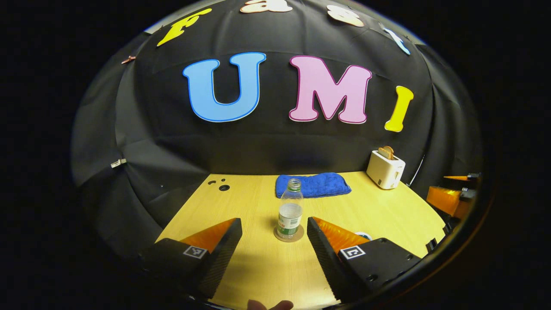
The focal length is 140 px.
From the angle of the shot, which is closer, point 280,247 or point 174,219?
point 280,247

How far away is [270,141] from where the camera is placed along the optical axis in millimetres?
579

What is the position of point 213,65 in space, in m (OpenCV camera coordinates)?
(-0.239, -0.405, 0.387)

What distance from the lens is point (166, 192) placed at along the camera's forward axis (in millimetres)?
604

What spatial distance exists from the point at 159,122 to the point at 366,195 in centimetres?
107.4

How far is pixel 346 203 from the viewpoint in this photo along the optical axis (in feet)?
1.587

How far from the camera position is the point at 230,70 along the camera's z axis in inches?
15.98

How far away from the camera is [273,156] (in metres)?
0.624

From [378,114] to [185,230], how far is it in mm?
958

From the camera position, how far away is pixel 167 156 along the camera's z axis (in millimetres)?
575

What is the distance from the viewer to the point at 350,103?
461 millimetres

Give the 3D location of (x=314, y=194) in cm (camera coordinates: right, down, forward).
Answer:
(16.5, 17.6, 53.3)

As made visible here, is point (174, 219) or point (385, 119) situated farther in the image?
point (385, 119)

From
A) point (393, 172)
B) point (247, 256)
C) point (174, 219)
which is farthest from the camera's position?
point (393, 172)

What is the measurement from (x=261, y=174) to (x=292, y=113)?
0.372 metres

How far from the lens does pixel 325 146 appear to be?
0.595 meters

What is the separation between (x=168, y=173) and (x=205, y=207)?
1.170ft
